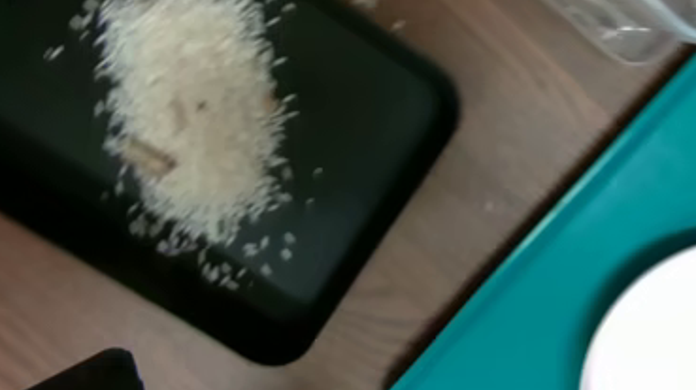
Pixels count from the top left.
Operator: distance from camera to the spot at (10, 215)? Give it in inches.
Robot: 15.0 inches.
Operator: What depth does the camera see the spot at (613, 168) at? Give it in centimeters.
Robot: Around 33.5 centimeters.
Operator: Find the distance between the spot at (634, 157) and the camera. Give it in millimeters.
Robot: The spot at (634, 157) sits about 333 millimeters away.
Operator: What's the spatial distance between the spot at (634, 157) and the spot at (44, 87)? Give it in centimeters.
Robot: approx 33.5 centimeters
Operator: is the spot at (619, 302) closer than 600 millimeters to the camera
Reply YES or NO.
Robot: YES
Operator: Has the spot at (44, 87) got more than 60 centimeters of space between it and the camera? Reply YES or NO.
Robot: NO
